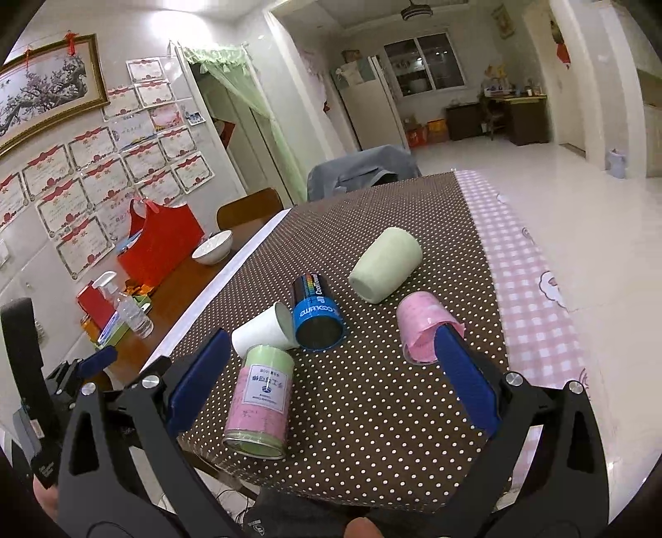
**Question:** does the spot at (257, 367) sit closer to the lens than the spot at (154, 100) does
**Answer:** Yes.

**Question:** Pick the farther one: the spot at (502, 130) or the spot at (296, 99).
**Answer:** spot at (502, 130)

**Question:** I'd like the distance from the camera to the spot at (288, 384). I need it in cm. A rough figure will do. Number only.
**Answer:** 27

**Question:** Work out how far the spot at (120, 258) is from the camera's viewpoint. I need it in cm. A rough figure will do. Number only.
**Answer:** 82

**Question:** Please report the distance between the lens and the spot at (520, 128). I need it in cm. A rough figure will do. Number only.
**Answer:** 258

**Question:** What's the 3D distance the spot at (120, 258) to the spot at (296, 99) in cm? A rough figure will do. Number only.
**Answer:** 209

